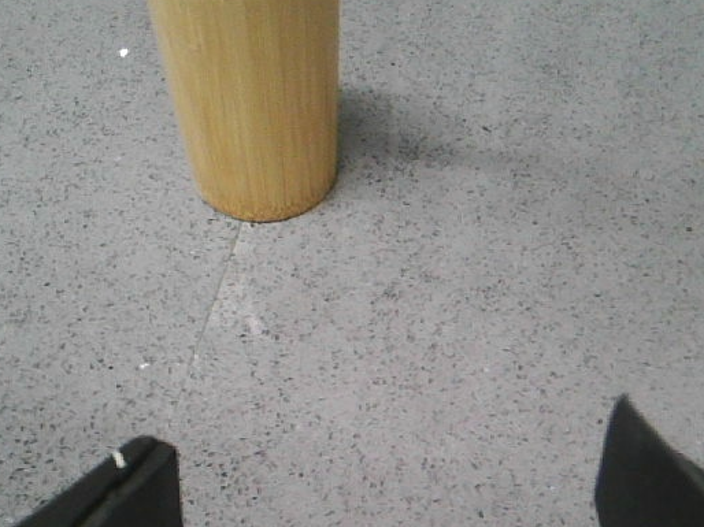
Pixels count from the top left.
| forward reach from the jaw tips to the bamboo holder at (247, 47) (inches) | 7 |
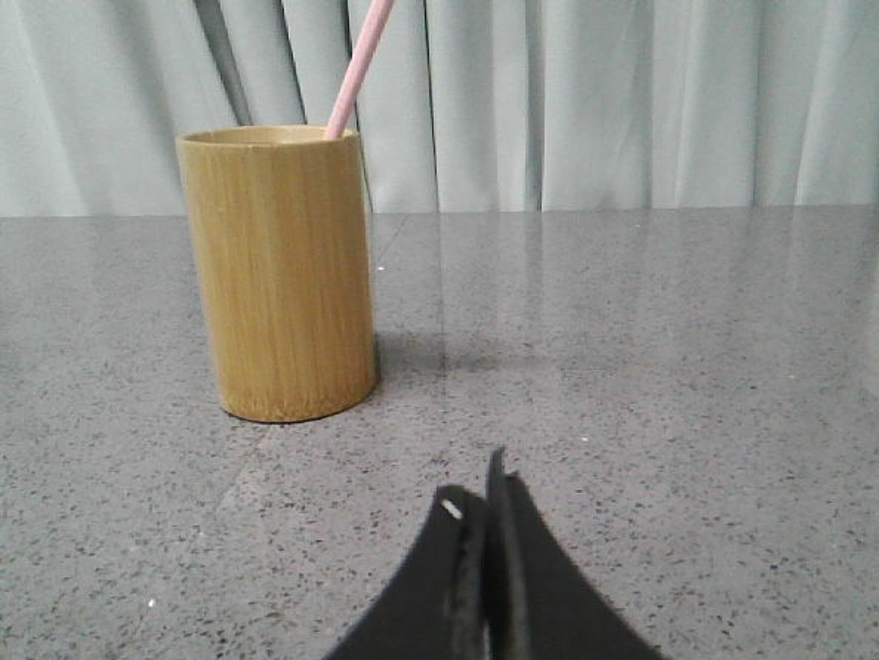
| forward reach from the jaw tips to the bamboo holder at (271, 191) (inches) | 8 |
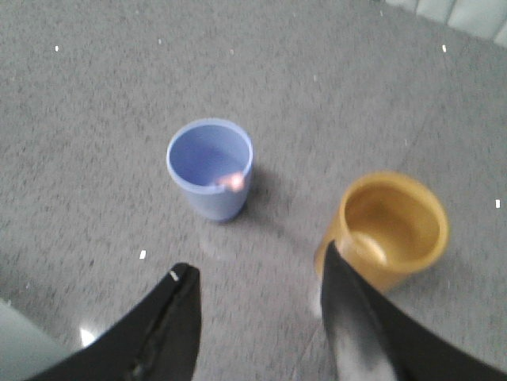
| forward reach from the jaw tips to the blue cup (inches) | 11 |
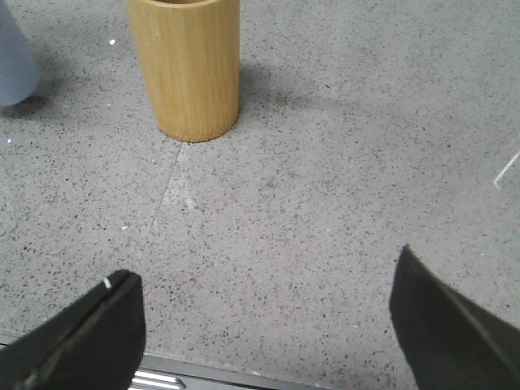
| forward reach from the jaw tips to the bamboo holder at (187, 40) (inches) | 7 |
